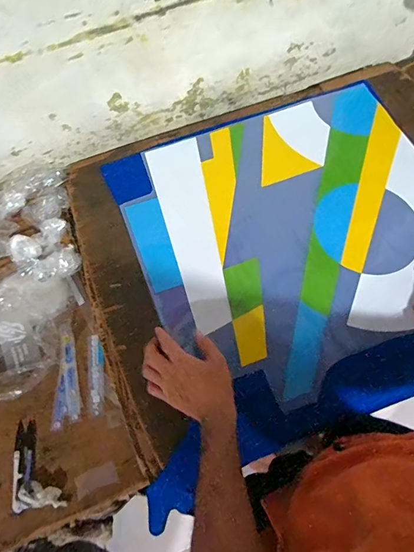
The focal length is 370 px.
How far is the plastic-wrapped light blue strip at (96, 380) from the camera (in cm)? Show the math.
Edges: (96, 334), (96, 415)
Real span ≈ 13.5 cm
Span in the image = 415 − 334 = 81 px
Distance = focal length × real span / span in the image = 370 × 13.5 / 81 = 61.7 cm
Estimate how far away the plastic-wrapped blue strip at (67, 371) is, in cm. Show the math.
Edges: (68, 324), (56, 430)
Real span ≈ 17.7 cm
Span in the image = √((68 − 56)² + (430 − 324)²) = 107 px
Distance = focal length × real span / span in the image = 370 × 17.7 / 107 = 61.2 cm
